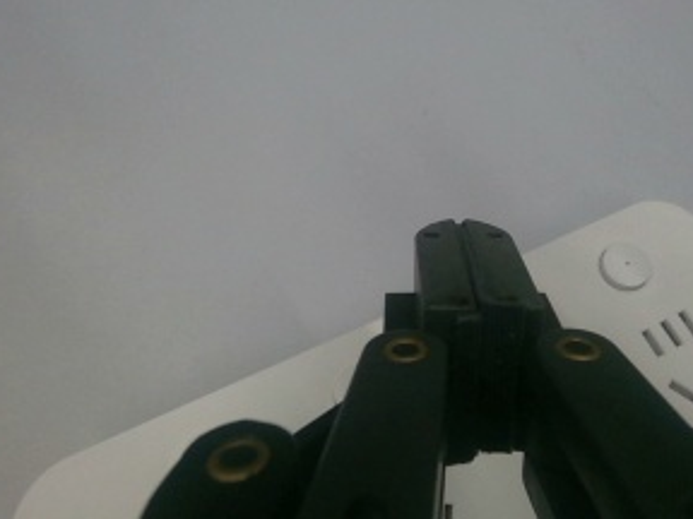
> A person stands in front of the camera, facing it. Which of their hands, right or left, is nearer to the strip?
Left
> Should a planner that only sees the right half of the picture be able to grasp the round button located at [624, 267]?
Yes
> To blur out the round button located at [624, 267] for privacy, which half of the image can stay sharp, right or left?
Left
